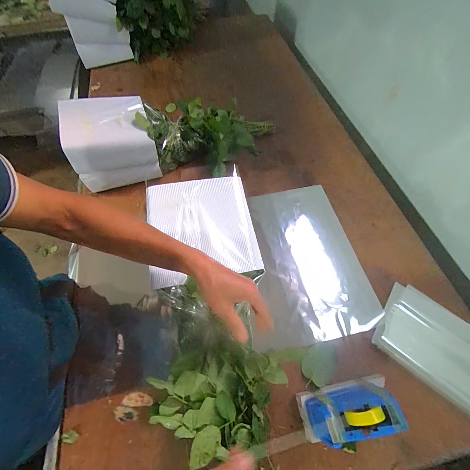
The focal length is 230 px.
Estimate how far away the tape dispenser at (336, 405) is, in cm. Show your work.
Endpoints: (303, 425), (397, 401)
True size ≈ 17.2 cm
Size in pixels = √((397 − 303)² + (425 − 401)²) = 97 px
Depth = focal length × true size ÷ size in pixels = 230 × 17.2 ÷ 97 = 40.8 cm
